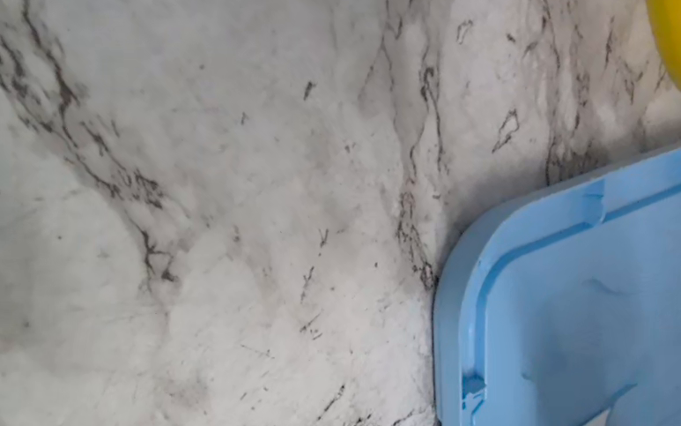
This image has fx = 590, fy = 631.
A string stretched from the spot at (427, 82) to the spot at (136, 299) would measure 11 centimetres.
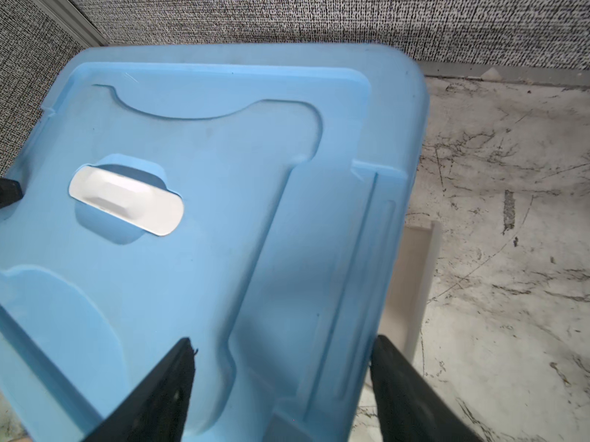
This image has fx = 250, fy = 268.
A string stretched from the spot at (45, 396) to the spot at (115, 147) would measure 15 centimetres.
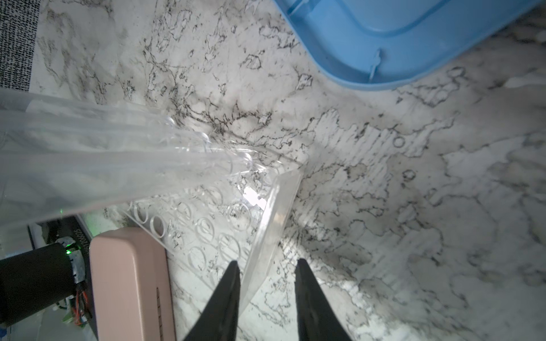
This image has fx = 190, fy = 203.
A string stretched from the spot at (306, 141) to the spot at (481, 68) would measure 8 centimetres.
